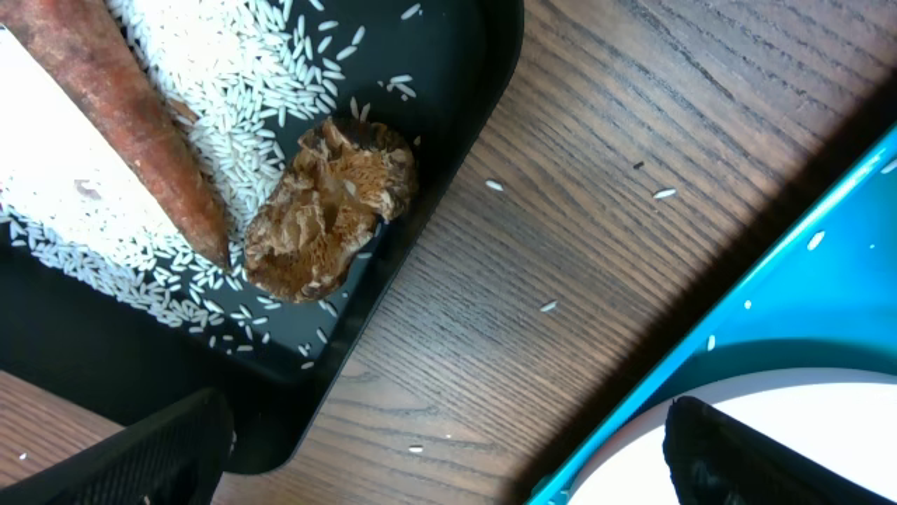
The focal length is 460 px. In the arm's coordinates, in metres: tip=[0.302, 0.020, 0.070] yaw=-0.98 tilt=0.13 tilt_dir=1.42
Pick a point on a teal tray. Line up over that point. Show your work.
Teal tray: at (805, 314)
Spot straight below the gripper: (467, 269)
Error right in the image ≈ 0.118 m
Error up in the image ≈ -0.011 m
Image right, in the arm's axes = (cos(yaw), sin(yaw)) = (cos(-0.98), sin(-0.98)) = (0.557, -0.830)
Image up, in the arm's axes = (-sin(yaw), cos(yaw)) = (0.830, 0.557)
Move = error right × image right + error up × image up = 0.118 × (0.557, -0.830) + (-0.011) × (0.830, 0.557) = (0.057, -0.104) m
Goal = tip + move = (0.302, 0.020) + (0.057, -0.104) = (0.359, -0.084) m
Distance to move = √(0.057² + (-0.104)²) = 0.119 m
Lined up before moving (within 0.02 m)? 0.119 ≥ 0.02, so no
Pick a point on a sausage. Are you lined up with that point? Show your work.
Sausage: at (66, 32)
Spot straight below the gripper: (467, 269)
Error right in the image ≈ -0.113 m
Error up in the image ≈ 0.077 m
Image right, in the arm's axes = (cos(yaw), sin(yaw)) = (cos(-0.98), sin(-0.98)) = (0.557, -0.830)
Image up, in the arm's axes = (-sin(yaw), cos(yaw)) = (0.830, 0.557)
Move = error right × image right + error up × image up = -0.113 × (0.557, -0.830) + 0.077 × (0.830, 0.557) = (0.001, 0.137) m
Goal = tip + move = (0.302, 0.020) + (0.001, 0.137) = (0.303, 0.157) m
Distance to move = √(0.001² + 0.137²) = 0.137 m
Lined up (within 0.02 m)? 0.137 ≥ 0.02, so no
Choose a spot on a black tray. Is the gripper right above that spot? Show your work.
Black tray: at (88, 348)
Spot straight below the gripper: (467, 269)
Error right in the image ≈ -0.144 m
Error up in the image ≈ -0.031 m
Image right, in the arm's axes = (cos(yaw), sin(yaw)) = (cos(-0.98), sin(-0.98)) = (0.557, -0.830)
Image up, in the arm's axes = (-sin(yaw), cos(yaw)) = (0.830, 0.557)
Move = error right × image right + error up × image up = -0.144 × (0.557, -0.830) + (-0.031) × (0.830, 0.557) = (-0.106, 0.102) m
Goal = tip + move = (0.302, 0.020) + (-0.106, 0.102) = (0.196, 0.122) m
Distance to move = √((-0.106)² + 0.102²) = 0.147 m
Lined up (within 0.02 m)? 0.147 ≥ 0.02, so no
